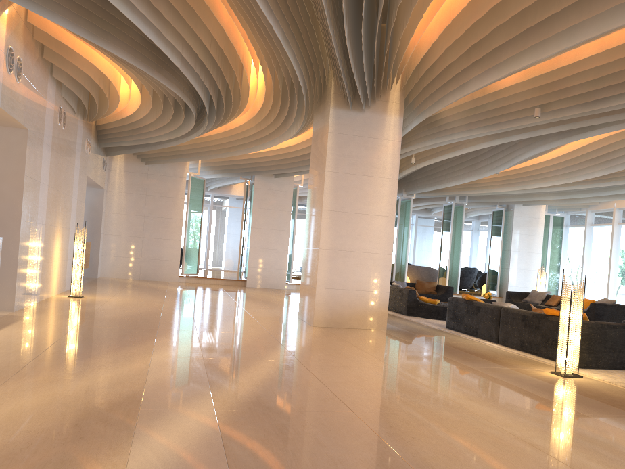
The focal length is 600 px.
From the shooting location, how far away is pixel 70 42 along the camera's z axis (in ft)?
30.0

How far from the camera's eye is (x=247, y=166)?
60.5 feet

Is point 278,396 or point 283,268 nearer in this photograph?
point 278,396

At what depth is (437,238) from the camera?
93.9 ft

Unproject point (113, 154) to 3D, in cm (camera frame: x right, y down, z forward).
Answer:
(-558, -223, 1717)

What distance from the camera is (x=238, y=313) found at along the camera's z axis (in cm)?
1082

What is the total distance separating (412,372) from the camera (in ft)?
20.1

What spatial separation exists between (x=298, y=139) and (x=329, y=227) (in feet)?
19.5

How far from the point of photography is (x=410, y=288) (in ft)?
42.5

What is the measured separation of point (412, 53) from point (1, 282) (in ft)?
22.2

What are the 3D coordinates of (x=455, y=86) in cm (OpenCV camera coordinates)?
(197, -204, 829)

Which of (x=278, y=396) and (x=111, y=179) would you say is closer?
(x=278, y=396)

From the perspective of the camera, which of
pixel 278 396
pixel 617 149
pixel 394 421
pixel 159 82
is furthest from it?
pixel 617 149

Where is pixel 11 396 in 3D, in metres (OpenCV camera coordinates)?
(-2.05, 1.11, 4.13)

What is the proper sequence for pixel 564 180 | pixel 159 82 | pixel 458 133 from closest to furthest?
pixel 159 82 → pixel 458 133 → pixel 564 180

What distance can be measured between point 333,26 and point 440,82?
259cm

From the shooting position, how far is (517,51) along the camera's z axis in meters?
6.77

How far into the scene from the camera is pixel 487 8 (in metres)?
6.36

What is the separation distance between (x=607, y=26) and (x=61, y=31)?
7221 mm

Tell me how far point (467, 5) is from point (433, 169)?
35.4 ft

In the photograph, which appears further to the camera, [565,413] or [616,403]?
[616,403]

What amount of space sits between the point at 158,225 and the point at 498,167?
1023cm

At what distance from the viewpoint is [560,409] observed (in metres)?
4.92
